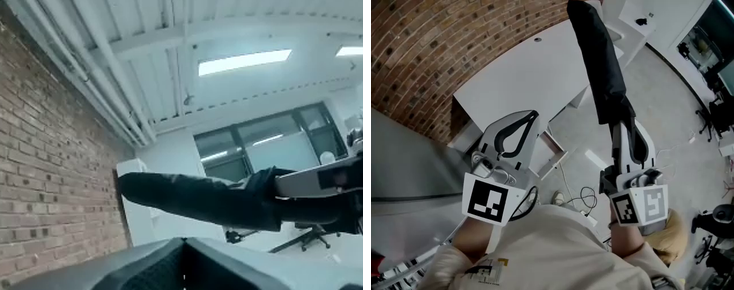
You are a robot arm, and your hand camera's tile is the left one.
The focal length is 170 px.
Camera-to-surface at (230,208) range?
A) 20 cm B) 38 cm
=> A)
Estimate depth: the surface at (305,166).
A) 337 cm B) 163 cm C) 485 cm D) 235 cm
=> A)
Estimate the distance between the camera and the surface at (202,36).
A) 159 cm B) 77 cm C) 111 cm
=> A)
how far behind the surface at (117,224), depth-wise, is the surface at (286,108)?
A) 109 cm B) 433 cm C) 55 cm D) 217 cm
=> D)
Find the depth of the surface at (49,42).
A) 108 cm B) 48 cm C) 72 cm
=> A)
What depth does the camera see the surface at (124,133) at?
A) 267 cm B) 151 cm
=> A)
